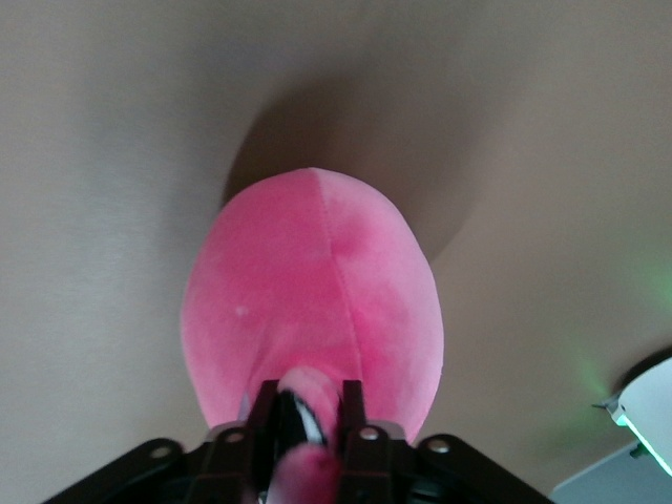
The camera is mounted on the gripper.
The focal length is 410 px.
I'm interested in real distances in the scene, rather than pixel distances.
distance from the point at [607, 405] to the point at [212, 464] = 61.7 cm
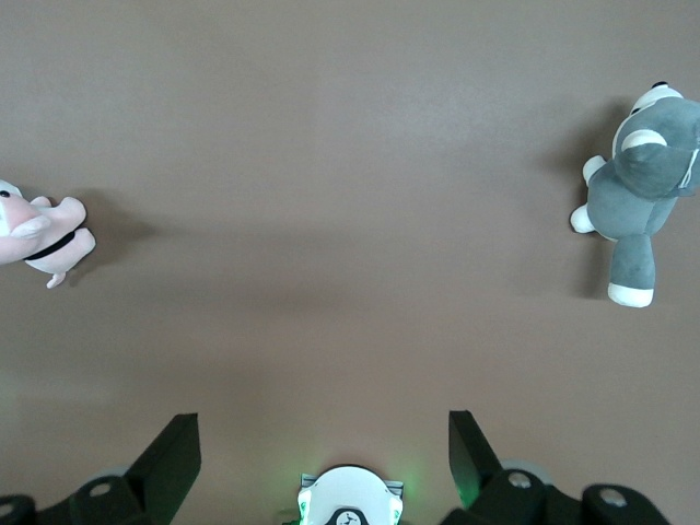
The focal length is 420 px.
distance from the point at [607, 81] to the point at [386, 258] = 40.0 cm
